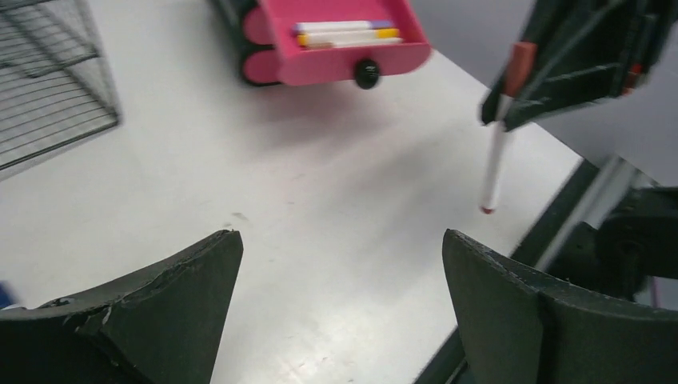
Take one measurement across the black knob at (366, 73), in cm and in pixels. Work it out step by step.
Real span ≈ 2.9 cm
Opposite edges: (366, 59), (366, 89)
Apparent span = 89 - 59 = 30 px
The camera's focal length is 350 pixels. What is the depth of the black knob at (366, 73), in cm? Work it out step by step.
Distance = focal length · real span / apparent span = 350 · 2.9 / 30 = 33.8 cm
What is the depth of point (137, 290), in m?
0.082
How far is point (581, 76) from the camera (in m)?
0.227
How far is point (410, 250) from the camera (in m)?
0.388
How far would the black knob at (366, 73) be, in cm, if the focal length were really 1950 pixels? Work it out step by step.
Distance = focal length · real span / apparent span = 1950 · 2.9 / 30 = 188.5 cm
